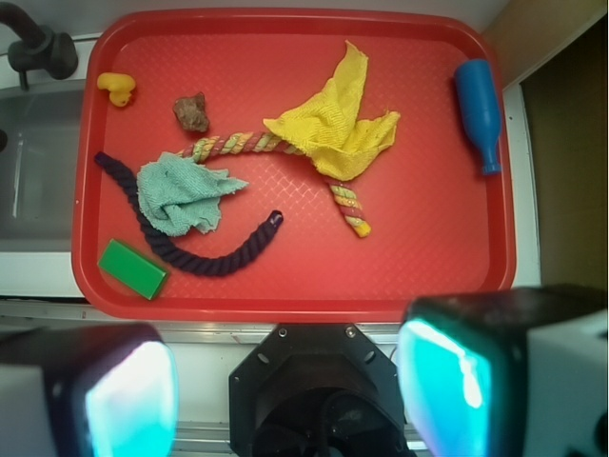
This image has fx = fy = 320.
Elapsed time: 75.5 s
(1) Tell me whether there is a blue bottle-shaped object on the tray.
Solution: Yes, a blue bottle-shaped object lies on the tray.
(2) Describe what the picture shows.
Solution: A camera looks down past a gripper at a red tray beside a sink, holding two ropes, two cloths, a green block, a blue bottle-shaped object, a small yellow duck-like toy and a brown lump.
(3) What distance separates the yellow cloth at <335, 129> from the camera?
Solution: 27.9 centimetres
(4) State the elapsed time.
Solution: The elapsed time is 75.5 s.
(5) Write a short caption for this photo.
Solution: Assorted objects on a red tray
